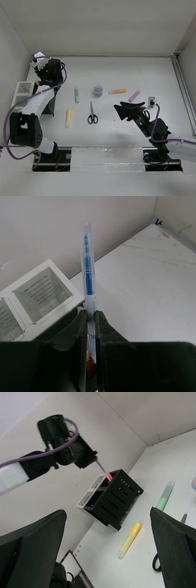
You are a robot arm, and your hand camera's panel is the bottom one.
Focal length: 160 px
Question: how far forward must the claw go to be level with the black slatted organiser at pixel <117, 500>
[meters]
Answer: 0.267 m

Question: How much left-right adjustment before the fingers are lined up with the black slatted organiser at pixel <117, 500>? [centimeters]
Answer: Right by 2.1 cm

